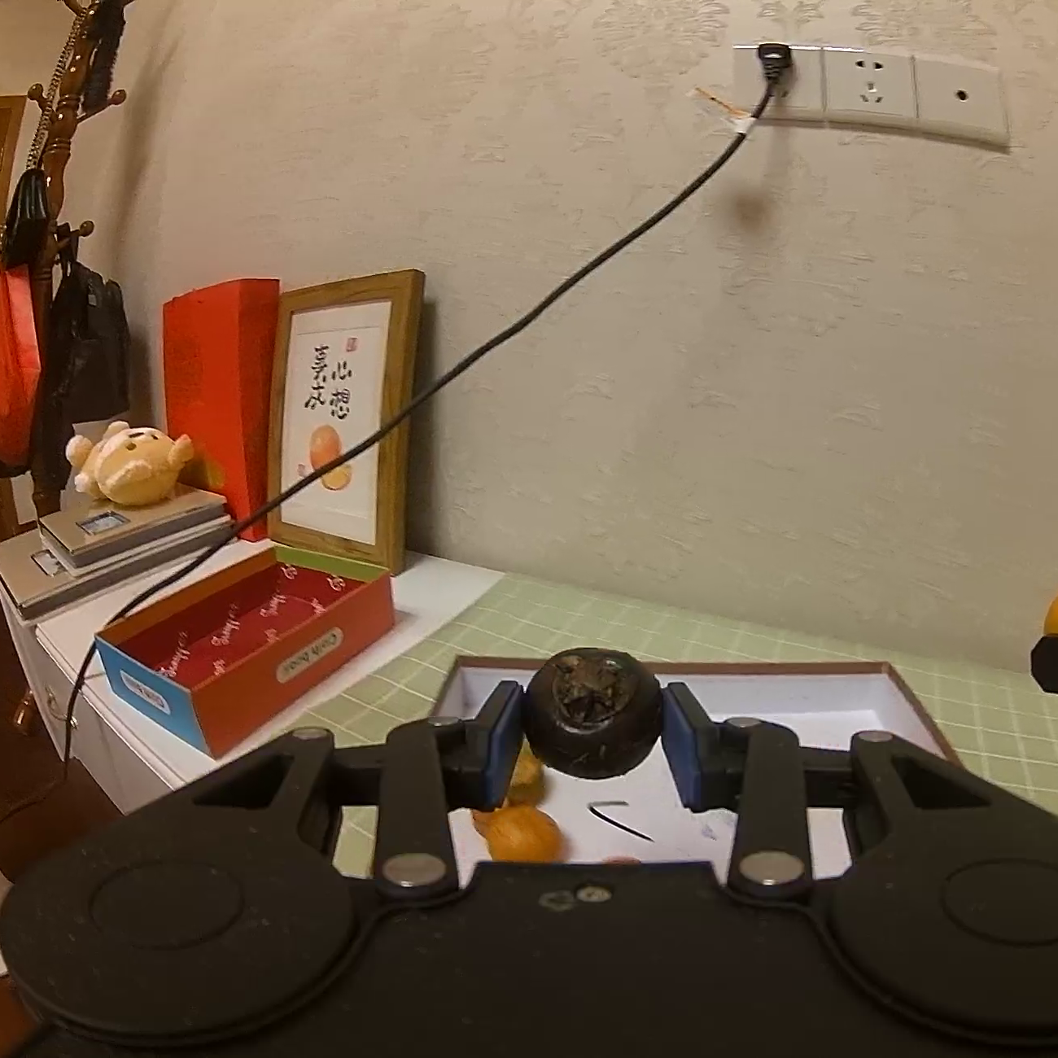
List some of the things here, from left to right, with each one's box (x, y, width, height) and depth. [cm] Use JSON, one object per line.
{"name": "plush toy", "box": [66, 422, 128, 84], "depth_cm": 64.6}
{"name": "colorful cardboard box", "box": [96, 545, 298, 213], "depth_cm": 47.0}
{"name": "red box", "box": [164, 279, 115, 241], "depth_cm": 68.1}
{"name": "wooden picture frame", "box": [268, 269, 156, 306], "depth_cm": 65.8}
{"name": "orange fruit", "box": [308, 424, 35, 45], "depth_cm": 68.9}
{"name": "white tray", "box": [433, 658, 523, 225], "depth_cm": 43.1}
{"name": "orange fruit", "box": [484, 805, 80, 58], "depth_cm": 28.4}
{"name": "white wall socket", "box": [733, 44, 91, 77], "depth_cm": 41.2}
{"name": "white wall socket", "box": [823, 48, 95, 79], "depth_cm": 38.4}

